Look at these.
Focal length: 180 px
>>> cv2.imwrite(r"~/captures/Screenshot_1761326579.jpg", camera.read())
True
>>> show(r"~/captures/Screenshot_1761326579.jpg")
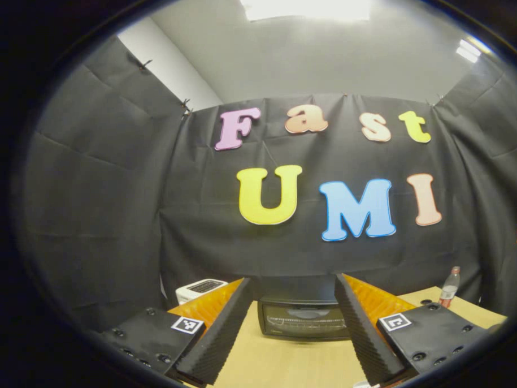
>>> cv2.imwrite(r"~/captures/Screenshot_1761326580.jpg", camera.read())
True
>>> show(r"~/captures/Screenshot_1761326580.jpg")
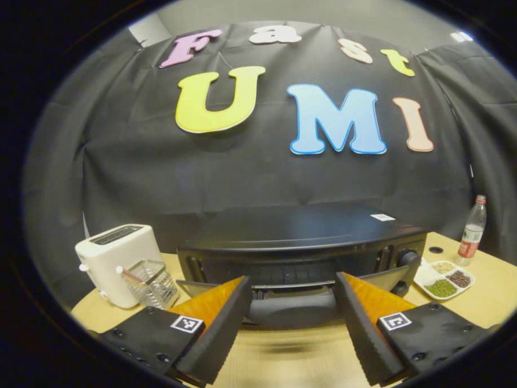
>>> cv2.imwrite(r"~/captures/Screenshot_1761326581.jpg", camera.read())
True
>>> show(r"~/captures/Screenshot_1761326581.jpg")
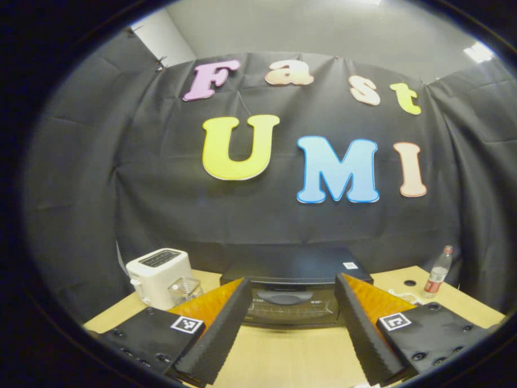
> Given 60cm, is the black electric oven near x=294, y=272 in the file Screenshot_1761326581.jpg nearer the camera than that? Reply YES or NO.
YES.
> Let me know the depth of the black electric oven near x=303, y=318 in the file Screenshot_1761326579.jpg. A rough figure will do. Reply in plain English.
I'd estimate 41cm.
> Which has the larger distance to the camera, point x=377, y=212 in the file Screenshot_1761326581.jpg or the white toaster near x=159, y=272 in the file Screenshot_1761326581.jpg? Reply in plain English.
point x=377, y=212 in the file Screenshot_1761326581.jpg
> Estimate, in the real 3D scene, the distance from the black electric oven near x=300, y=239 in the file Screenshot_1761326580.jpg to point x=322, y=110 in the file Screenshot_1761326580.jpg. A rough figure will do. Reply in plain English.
Straight line: 55cm.
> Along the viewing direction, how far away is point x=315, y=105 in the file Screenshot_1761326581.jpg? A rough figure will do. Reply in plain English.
It's 76cm away.
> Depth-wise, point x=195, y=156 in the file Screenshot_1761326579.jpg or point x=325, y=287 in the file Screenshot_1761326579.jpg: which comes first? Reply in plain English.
Point x=325, y=287 in the file Screenshot_1761326579.jpg is the nearer one.
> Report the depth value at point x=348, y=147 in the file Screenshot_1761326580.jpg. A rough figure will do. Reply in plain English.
About 55cm.
